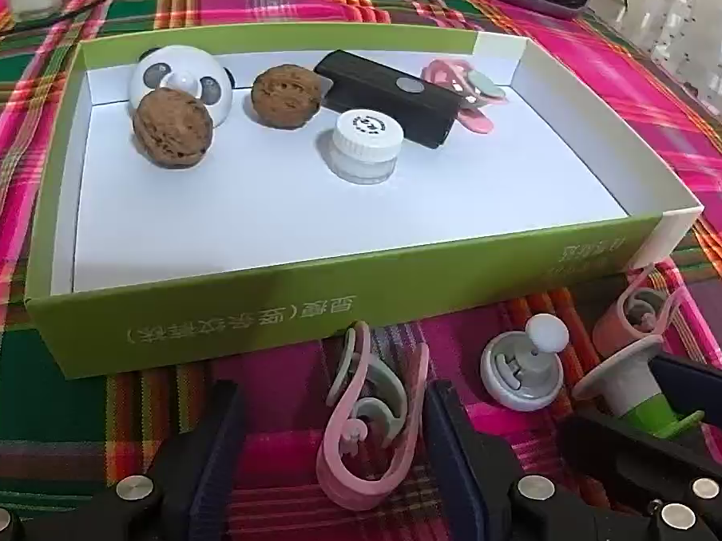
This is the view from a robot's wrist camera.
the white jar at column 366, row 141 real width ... 26 millimetres
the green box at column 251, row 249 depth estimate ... 162 millimetres
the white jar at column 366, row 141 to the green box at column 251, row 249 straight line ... 59 millimetres
